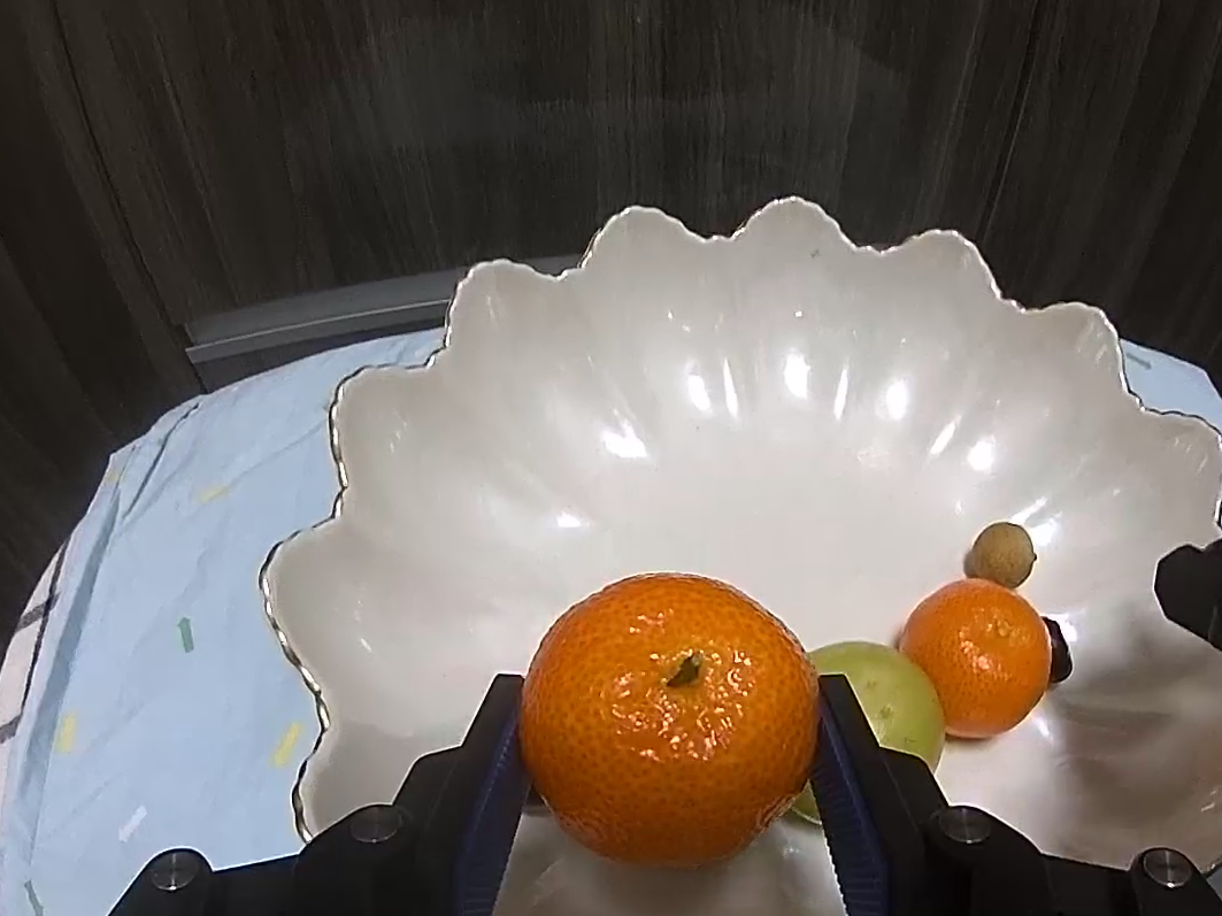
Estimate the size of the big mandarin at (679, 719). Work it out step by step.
Physical size: about 4.5 cm
Edges: (520, 719), (816, 719)
Size in the image = 816 - 520 = 296 px
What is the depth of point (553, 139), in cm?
36.9
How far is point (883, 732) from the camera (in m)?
0.155
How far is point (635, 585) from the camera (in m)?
0.109
